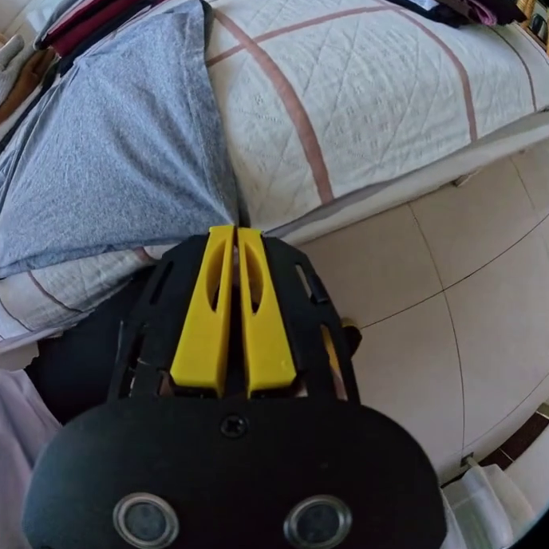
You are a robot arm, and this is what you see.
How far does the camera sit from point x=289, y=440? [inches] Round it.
2 in
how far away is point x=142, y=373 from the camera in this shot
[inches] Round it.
2 in
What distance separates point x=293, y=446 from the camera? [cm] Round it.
4 cm
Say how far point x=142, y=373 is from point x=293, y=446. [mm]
47 mm
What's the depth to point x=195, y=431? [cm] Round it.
4 cm
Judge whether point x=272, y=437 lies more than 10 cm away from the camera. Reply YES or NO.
NO
